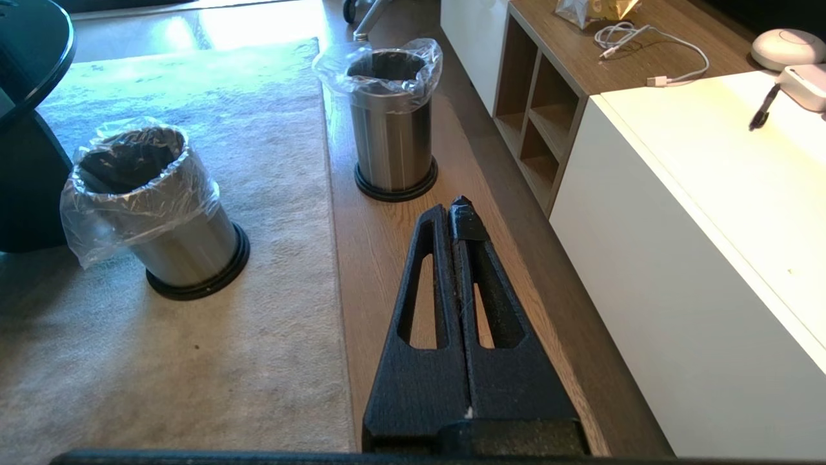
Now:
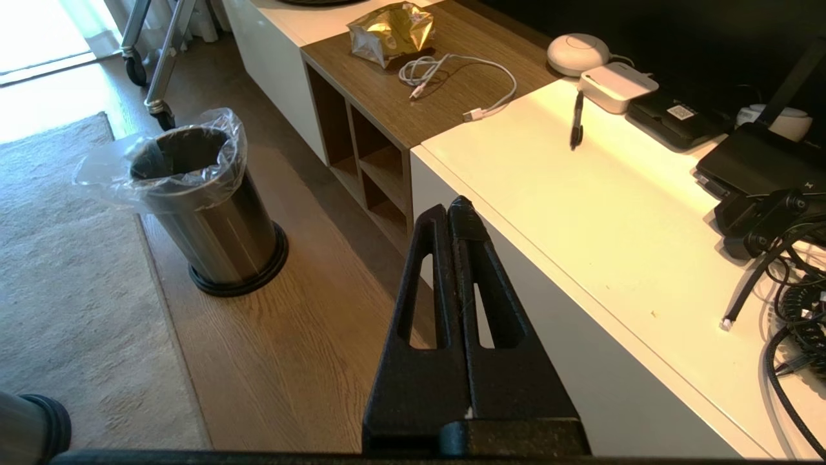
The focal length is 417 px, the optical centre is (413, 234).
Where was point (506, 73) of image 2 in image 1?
[700, 55]
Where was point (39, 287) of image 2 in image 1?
[247, 152]
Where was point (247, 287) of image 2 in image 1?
[395, 197]
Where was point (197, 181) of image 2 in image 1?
[397, 88]
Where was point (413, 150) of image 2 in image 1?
[592, 97]
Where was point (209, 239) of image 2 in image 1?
[385, 143]
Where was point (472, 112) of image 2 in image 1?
[657, 79]
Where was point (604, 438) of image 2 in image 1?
[693, 396]
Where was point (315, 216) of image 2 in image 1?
[466, 159]
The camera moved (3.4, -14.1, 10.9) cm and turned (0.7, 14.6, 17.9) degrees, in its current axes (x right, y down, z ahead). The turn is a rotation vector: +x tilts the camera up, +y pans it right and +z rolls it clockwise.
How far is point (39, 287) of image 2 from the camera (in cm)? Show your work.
Same point in image 1: (247, 152)
Lens distortion: small
Without the rotation = (247, 152) rotated by (-0.7, -14.6, -17.9) degrees = (88, 226)
Disparity in y = 226 - 287 = -61 px
Pixels from centre = 226 - 234 = -8 px
Depth = (focal length × move down - pixels from centre × move ahead) / disparity = (417 × (-14.1) - (-8) × 10.9) / (-61) = (-5879.7 - (-87.2)) / (-61) = -5792.5 / (-61) = 95.0 cm
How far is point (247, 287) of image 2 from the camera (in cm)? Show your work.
Same point in image 1: (395, 197)
Lens distortion: small
Without the rotation = (395, 197) rotated by (-0.7, -14.6, -17.9) degrees = (276, 225)
Disparity in y = 225 - 287 = -62 px
Pixels from centre = 225 - 234 = -9 px
Depth = (focal length × move down - pixels from centre × move ahead) / disparity = (417 × (-14.1) - (-9) × 10.9) / (-62) = (-5879.7 - (-98.1)) / (-62) = -5781.6 / (-62) = 93.3 cm
